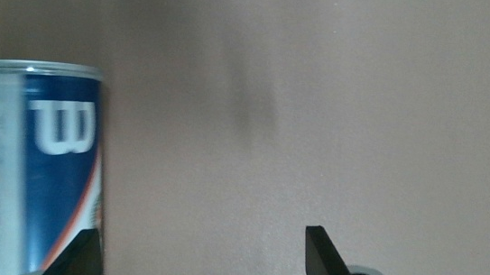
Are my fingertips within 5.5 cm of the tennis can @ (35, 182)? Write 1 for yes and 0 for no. 0
